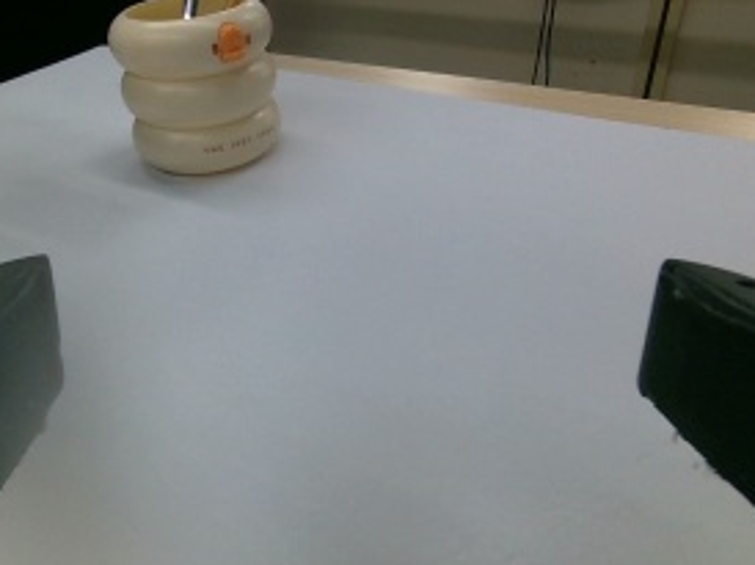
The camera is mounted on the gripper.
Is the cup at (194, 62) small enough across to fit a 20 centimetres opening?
yes
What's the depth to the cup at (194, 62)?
about 0.344 metres
